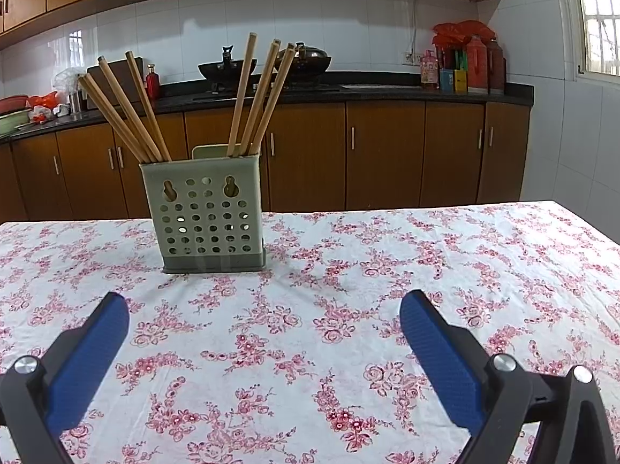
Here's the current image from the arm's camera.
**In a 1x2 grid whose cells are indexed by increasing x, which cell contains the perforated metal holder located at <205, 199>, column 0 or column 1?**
column 0

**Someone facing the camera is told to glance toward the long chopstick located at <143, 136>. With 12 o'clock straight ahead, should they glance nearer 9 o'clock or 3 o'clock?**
3 o'clock

